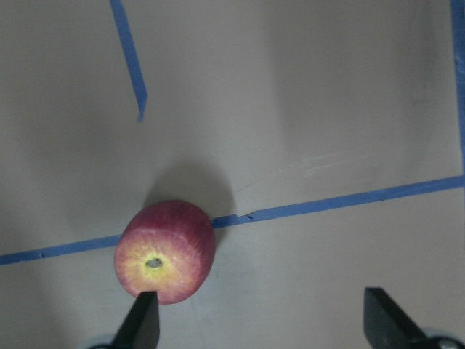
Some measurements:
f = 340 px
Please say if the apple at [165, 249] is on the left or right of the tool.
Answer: For the apple at [165, 249], it's left.
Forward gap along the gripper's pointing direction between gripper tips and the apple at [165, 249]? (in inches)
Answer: The apple at [165, 249]: 3 inches.
